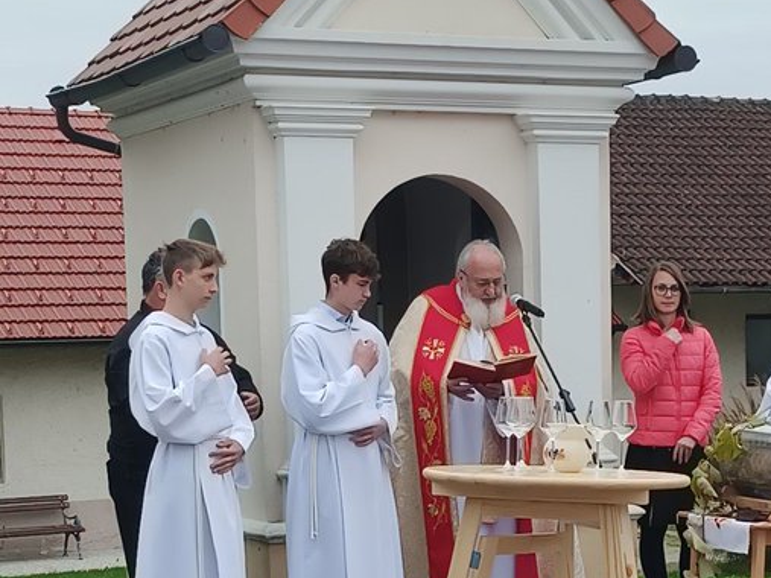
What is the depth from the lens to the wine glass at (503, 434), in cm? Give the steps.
Edges: (500, 395), (507, 465)
Physical size across the line of sight ≈ 25.1 cm
Size in the image = √((507 - 500)² + (465 - 395)²) = 70 px
Focal length ≈ 1970 px
Distance from the camera = focal length × physical size / size in the image = 1970 × 25.1 / 70 = 706.4 cm
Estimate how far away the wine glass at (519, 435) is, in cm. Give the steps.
Edges: (514, 396), (517, 465)
Physical size across the line of sight ≈ 24.6 cm
Size in the image = √((517 - 514)² + (465 - 396)²) = 69 px
Distance from the camera = focal length × physical size / size in the image = 1970 × 24.6 / 69 = 702.3 cm
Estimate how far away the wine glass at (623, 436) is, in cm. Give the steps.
Edges: (619, 399), (623, 466)
Physical size across the line of sight ≈ 24.4 cm
Size in the image = √((623 - 619)² + (466 - 399)²) = 67 px
Distance from the camera = focal length × physical size / size in the image = 1970 × 24.4 / 67 = 717.4 cm
